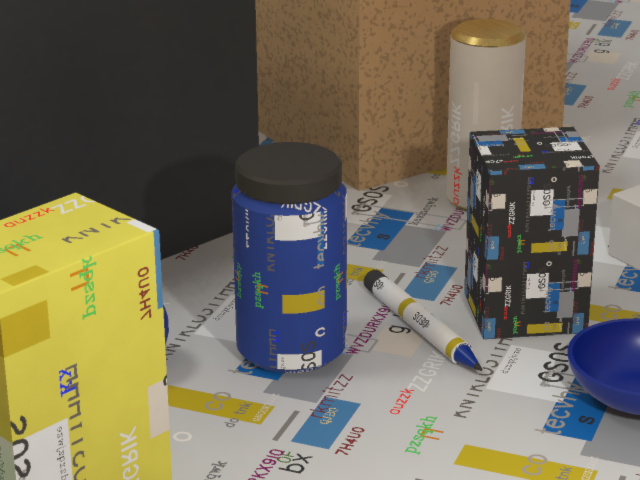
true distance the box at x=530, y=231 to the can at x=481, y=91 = 7.4 inches
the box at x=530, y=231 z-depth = 40.3 inches
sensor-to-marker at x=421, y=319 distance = 41.4 inches
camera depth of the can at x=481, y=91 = 46.5 inches
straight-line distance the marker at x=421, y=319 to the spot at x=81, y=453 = 12.1 inches
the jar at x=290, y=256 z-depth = 38.4 inches
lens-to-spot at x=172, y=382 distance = 39.7 inches
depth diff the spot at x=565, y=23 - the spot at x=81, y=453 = 20.1 inches
